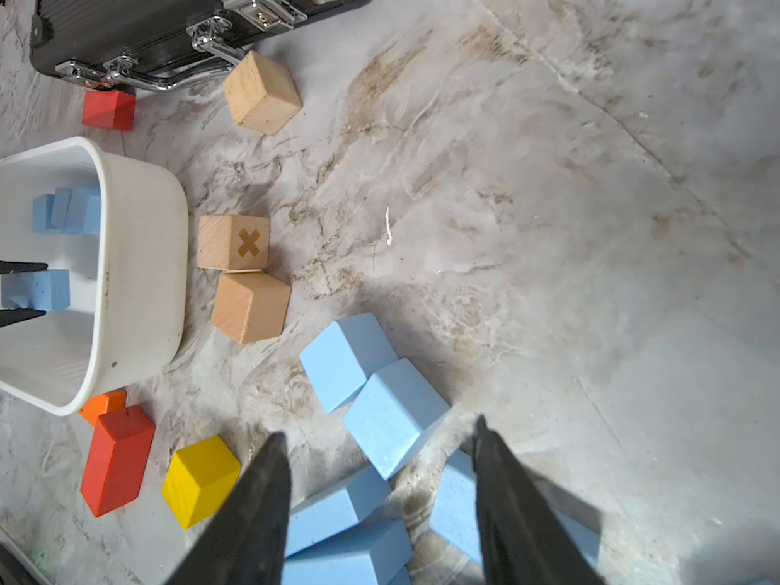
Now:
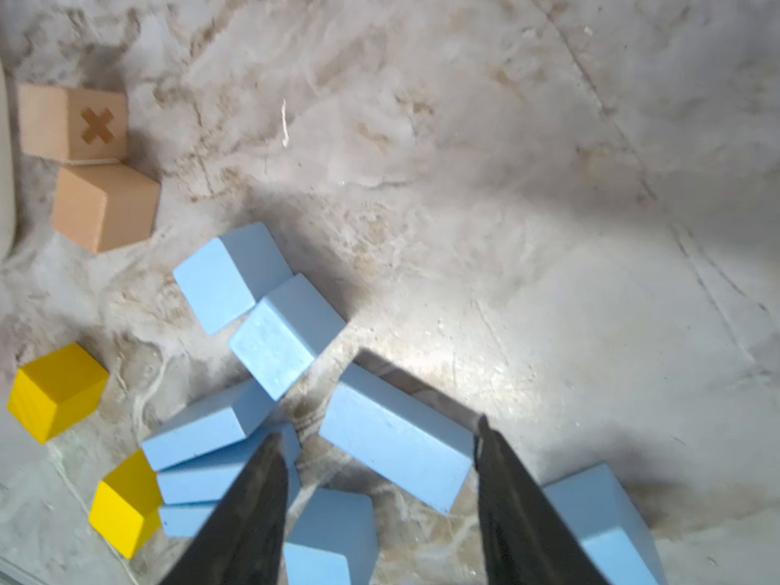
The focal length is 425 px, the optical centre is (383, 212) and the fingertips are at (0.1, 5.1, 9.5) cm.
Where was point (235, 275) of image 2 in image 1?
[348, 352]
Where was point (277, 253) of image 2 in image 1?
[384, 340]
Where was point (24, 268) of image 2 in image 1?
[185, 368]
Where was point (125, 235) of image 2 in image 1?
[263, 330]
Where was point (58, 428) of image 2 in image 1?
[198, 515]
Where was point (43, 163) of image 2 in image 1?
[207, 278]
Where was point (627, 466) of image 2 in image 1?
out of view
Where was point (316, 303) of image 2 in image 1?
[421, 386]
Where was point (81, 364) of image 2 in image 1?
[220, 454]
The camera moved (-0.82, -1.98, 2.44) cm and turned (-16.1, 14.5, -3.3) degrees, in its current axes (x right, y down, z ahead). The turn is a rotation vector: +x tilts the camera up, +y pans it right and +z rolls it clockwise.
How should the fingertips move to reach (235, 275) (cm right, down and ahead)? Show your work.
In image 1: (348, 352)
Lens distortion: small, but non-square pixels can throw off triangulation
Depth by eye ≈ 16.6 cm
Right of the camera ≈ -5.8 cm
Down from the camera ≈ 2.3 cm
Offset = (right, down, depth) - fingertips = (-5.8, 2.3, 16.6) - (0.1, 5.1, 9.5) = (-5.9, -2.8, 7.1) cm
Between the fingers? no
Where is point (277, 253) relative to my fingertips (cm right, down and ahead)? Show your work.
In image 1: (384, 340)
Lens distortion: small, but non-square pixels can throw off triangulation
Depth by eye ≈ 18.8 cm
Right of the camera = (x - centre x) * depth / focal length = (277 - 383) * 18.8 / 425 = -4.7 cm
Down from the camera = (y - centre y) * depth / focal length = (253 - 212) * 18.8 / 425 = 1.8 cm
Offset = (right, down, depth) - fingertips = (-4.7, 1.8, 18.8) - (0.1, 5.1, 9.5) = (-4.8, -3.3, 9.3) cm
Between the fingers? no
